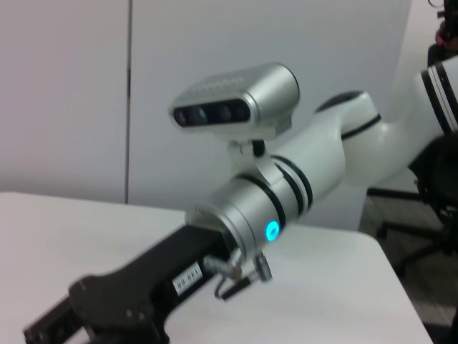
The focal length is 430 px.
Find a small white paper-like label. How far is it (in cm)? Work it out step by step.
Pixel: (191, 275)
Edge pixels: (175, 288), (200, 268)
Apparent span = √((200 − 175)² + (288 − 268)²) = 32 px
Physical span ≈ 2.1 cm
Distance from the camera = focal length × physical span ÷ apparent span = 430 × 2.1 ÷ 32 = 28.2 cm
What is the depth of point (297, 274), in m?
0.54
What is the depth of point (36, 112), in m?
0.67
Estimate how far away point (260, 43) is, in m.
0.62
